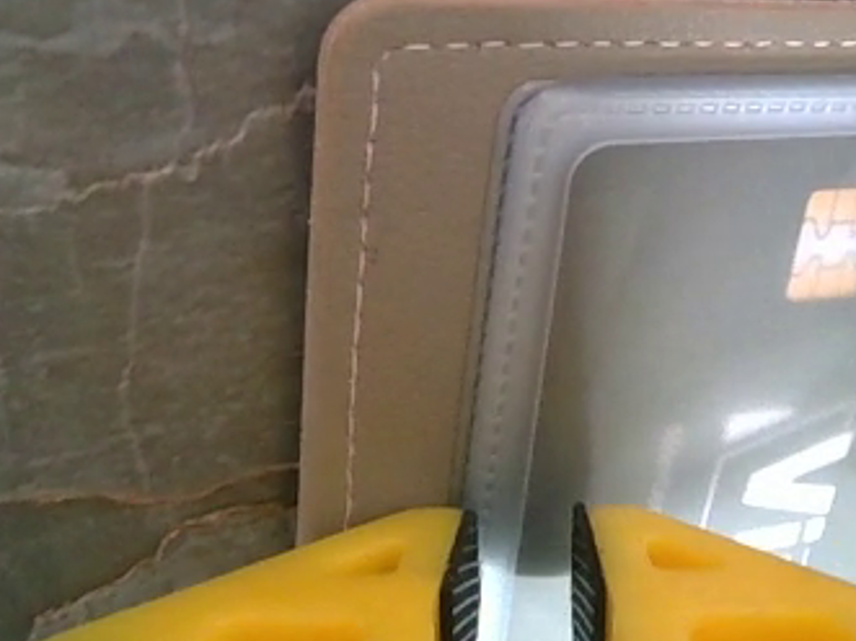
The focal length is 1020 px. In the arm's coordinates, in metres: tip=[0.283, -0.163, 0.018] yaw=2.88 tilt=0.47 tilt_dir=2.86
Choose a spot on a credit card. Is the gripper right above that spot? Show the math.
Credit card: pixel (808, 329)
Spot straight below the gripper: (513, 537)
Gap right in the image ≈ 0.032 m
Gap up in the image ≈ 0.014 m
Image right, in the arm's axes = (cos(yaw), sin(yaw)) = (cos(2.88), sin(2.88)) = (-0.966, 0.259)
Image up, in the arm's axes = (-sin(yaw), cos(yaw)) = (-0.259, -0.966)
Move = gap right × image right + gap up × image up = 0.032 × (-0.966, 0.259) + 0.014 × (-0.259, -0.966) = (-0.035, -0.005) m
New position = tip + move = (0.283, -0.163) + (-0.035, -0.005) = (0.248, -0.168) m
Distance to move = √((-0.035)² + (-0.005)²) = 0.035 m
Lined up (within 0.02 m)? 0.035 ≥ 0.02, so no
